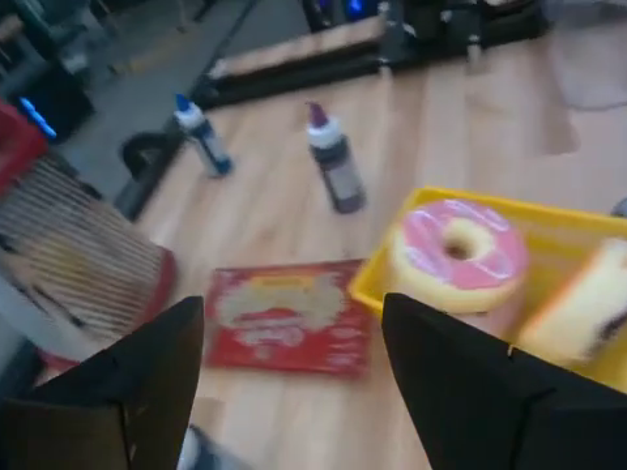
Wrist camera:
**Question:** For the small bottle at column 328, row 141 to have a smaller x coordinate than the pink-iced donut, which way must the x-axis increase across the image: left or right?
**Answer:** Right.

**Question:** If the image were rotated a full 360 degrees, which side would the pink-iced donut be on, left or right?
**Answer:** Right.

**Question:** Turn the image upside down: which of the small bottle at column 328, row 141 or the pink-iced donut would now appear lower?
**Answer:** The small bottle.

